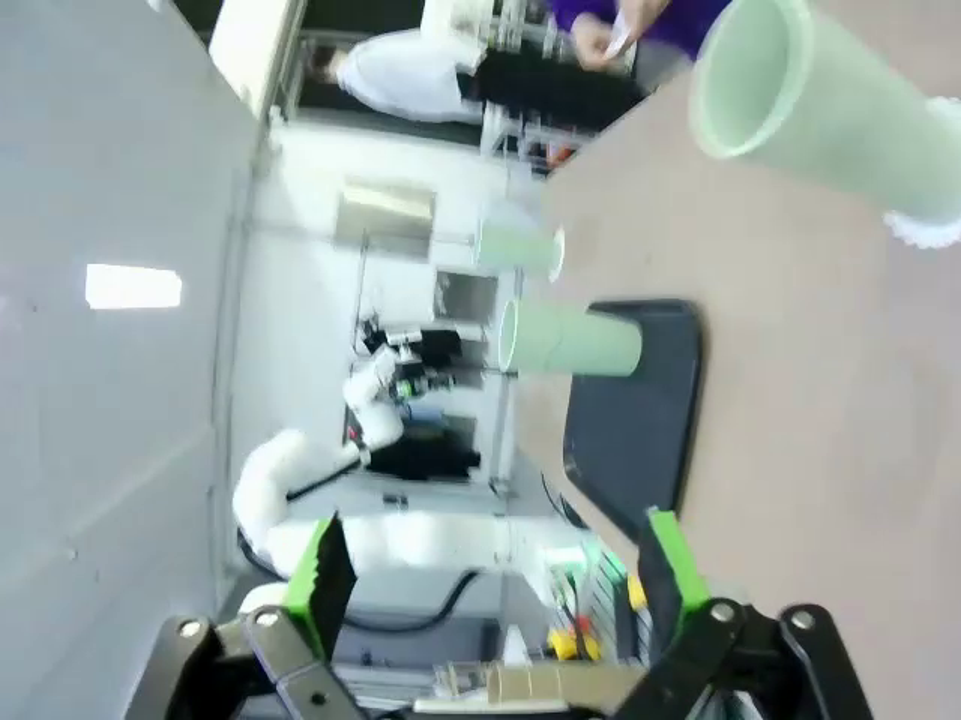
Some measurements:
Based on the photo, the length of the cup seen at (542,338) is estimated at 17 cm.
